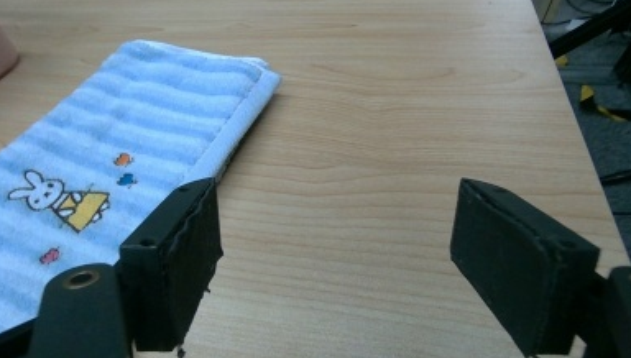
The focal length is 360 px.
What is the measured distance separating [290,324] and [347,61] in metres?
0.187

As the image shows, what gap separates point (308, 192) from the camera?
0.187 m

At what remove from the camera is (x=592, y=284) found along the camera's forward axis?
0.066 m

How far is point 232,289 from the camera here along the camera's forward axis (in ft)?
0.514

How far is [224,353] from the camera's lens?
14.0 centimetres

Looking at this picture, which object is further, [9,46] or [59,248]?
[9,46]

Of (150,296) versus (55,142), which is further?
(55,142)

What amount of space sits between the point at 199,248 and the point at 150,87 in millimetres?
185

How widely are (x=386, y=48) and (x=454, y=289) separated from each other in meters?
0.184

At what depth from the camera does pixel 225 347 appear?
0.141 m

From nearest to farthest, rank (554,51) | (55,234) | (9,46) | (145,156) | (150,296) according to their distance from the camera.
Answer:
(150,296)
(55,234)
(145,156)
(9,46)
(554,51)

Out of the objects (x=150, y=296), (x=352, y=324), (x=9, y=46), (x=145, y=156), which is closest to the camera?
(x=150, y=296)

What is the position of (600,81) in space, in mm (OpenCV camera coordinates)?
(845, -291, 1076)

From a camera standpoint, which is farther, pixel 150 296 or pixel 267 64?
pixel 267 64

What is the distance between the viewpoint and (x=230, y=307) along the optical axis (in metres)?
0.151

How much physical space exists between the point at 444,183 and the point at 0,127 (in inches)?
12.03

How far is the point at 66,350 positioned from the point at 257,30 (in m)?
0.295

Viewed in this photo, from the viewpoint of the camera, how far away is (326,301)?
0.150 m

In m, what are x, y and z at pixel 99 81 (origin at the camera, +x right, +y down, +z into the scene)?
(-0.147, -0.067, 0.237)

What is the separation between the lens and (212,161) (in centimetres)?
18.5

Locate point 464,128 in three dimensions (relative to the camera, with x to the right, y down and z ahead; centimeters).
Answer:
(8.4, -2.9, 20.5)

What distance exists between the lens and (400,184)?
0.605 ft
